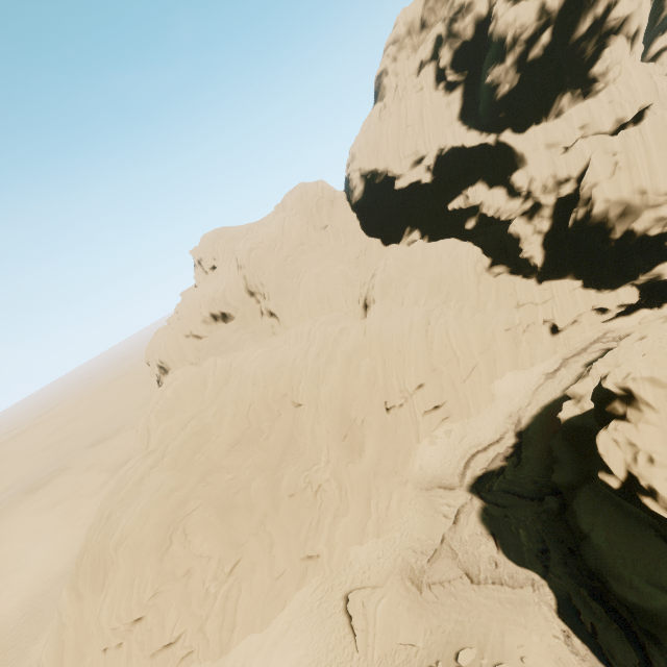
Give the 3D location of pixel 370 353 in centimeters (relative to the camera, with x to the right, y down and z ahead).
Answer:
(373, 205, 3366)

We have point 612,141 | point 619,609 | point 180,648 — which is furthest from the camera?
point 612,141

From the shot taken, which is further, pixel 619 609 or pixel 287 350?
pixel 287 350

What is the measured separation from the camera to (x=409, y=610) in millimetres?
20016

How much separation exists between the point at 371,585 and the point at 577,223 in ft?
115

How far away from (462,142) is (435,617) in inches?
1706

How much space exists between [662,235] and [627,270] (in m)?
4.21

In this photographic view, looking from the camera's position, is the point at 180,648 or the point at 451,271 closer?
the point at 180,648

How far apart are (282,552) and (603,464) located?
71.0ft

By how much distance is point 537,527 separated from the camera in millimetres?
21125

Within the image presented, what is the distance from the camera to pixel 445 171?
135 ft

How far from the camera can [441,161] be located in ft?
136

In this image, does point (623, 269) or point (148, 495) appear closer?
point (148, 495)

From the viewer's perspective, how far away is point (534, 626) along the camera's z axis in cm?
1723

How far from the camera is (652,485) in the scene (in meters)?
12.5

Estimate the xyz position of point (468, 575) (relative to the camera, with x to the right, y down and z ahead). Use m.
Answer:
(8.33, 14.96, 20.59)

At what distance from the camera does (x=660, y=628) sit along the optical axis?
14773mm

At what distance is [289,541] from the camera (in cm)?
2547

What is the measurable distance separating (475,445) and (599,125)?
99.5 ft

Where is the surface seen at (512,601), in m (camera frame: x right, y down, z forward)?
(9.92, 14.90, 18.52)

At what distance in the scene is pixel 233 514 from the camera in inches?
956

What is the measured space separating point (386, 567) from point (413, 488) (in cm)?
644

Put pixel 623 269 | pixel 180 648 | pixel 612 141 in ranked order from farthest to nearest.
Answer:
1. pixel 623 269
2. pixel 612 141
3. pixel 180 648
